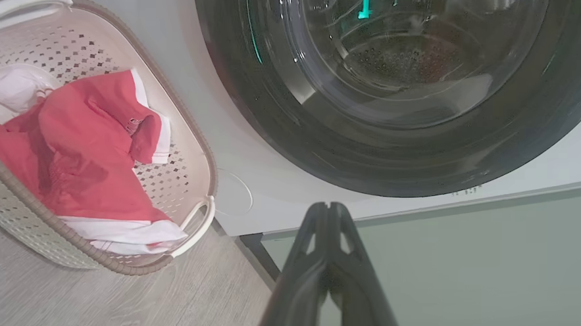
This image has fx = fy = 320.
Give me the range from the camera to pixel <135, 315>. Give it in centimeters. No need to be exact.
53 cm or so.

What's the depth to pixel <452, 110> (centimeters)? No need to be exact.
The camera is 43 cm from pixel <452, 110>.

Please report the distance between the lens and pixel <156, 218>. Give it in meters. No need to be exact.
About 0.40 m from the camera.

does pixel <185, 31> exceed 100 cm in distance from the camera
no

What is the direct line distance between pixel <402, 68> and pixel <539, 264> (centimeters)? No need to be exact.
About 45 cm.

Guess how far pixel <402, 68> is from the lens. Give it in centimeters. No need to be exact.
It's 45 cm away.

